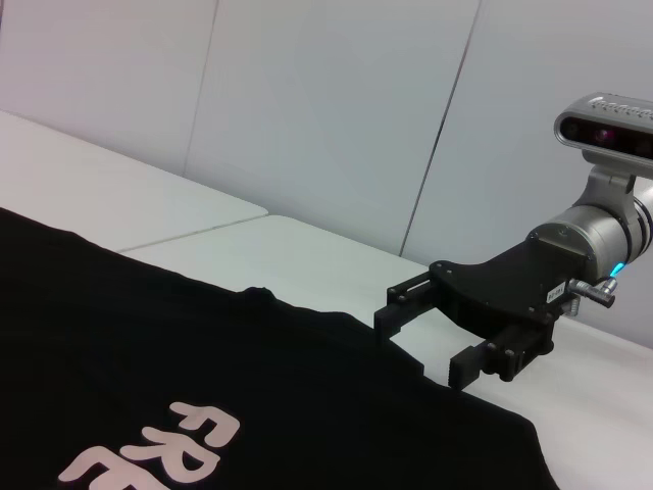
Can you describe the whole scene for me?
A black piece of fabric with pale pink letters, likely a shirt, is spread over a white surface. On the right, a robot arm with a black two-fingered gripper and a silver camera mounted on it reaches over the fabric. Plain white panels form the background.
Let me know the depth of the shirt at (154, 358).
~42.5cm
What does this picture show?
It shows a robot arm with a black gripper next to a black cloth with light-coloured lettering on a white surface.
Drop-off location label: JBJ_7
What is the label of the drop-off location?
JBJ_7
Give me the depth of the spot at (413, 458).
~39.1cm
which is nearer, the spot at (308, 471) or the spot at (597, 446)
the spot at (308, 471)
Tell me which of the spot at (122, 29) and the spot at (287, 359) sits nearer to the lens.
the spot at (287, 359)
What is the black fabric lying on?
A white surface
